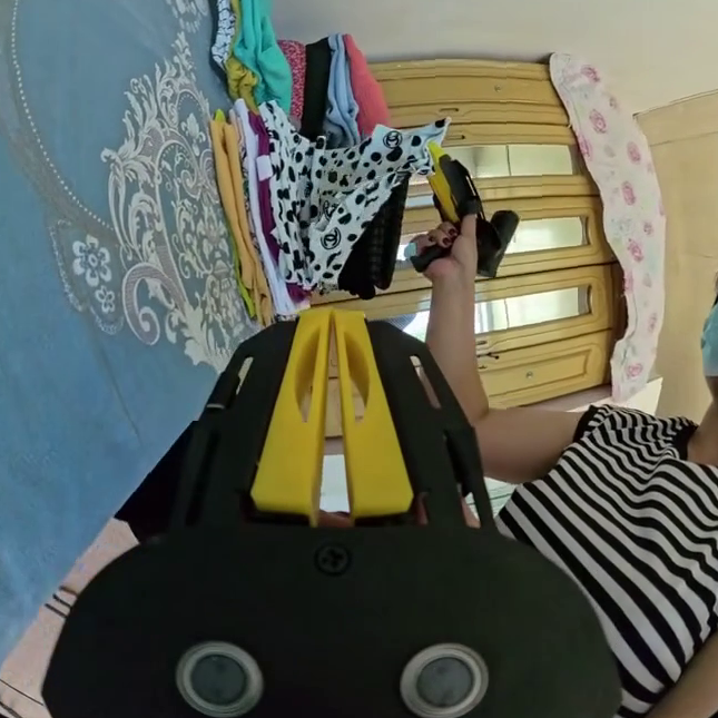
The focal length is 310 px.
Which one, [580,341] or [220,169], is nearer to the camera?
[220,169]

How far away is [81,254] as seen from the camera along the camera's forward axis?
0.166m

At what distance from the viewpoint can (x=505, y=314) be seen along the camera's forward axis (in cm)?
181.3

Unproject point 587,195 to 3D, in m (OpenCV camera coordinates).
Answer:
(1.473, -0.972, 1.492)

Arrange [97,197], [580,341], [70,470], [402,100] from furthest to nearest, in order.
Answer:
[580,341], [402,100], [97,197], [70,470]

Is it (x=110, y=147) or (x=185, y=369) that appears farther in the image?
(x=185, y=369)

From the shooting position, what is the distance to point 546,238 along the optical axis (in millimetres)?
1636

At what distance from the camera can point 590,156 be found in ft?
4.374

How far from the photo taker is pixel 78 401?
0.503 feet

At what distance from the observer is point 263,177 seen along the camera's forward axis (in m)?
0.491

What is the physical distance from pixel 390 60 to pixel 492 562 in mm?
2049

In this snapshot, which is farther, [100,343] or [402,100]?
[402,100]

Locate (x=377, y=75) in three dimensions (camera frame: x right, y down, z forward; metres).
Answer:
(0.136, -1.508, 1.232)

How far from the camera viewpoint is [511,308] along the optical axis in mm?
1800

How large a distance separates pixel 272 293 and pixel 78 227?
1.258 feet

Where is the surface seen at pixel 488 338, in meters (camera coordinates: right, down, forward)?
(0.797, -0.110, 1.836)

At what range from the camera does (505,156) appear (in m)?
1.434

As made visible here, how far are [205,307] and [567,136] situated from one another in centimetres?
215.4

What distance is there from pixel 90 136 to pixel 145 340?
0.648 feet

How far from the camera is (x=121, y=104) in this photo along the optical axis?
0.192m

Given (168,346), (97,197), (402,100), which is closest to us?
(97,197)

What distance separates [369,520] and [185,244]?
39.7cm

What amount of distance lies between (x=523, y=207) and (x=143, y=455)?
6.542 ft
